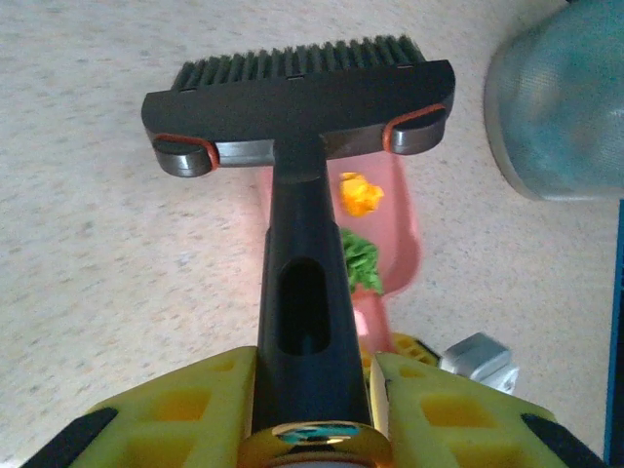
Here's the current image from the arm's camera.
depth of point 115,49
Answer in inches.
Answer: 9.9 inches from the camera.
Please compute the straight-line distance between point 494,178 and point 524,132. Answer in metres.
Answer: Straight line: 0.060 metres.
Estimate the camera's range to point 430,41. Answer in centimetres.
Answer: That's 39.4 centimetres.
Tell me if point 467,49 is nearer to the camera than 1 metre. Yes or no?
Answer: Yes.
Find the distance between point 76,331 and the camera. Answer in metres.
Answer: It's about 0.241 metres away.
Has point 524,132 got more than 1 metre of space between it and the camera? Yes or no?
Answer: No.
